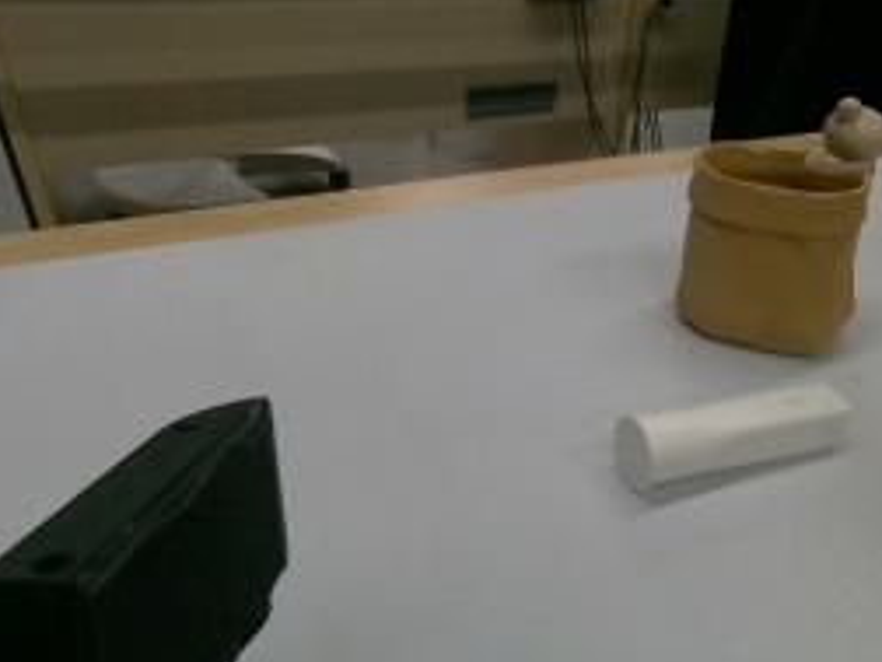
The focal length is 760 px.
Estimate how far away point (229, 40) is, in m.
1.282
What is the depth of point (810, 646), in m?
0.217
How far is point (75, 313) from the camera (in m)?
0.342
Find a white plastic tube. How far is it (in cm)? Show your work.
Location: (754, 429)
Opposite edges: (727, 402), (737, 464)
Span in the image = sqrt((737 - 727)**2 + (464 - 402)**2) = 63 px
True span ~ 2.2 cm
Distance from the camera = focal length * true span / span in the image = 760 * 2.2 / 63 = 26.5 cm
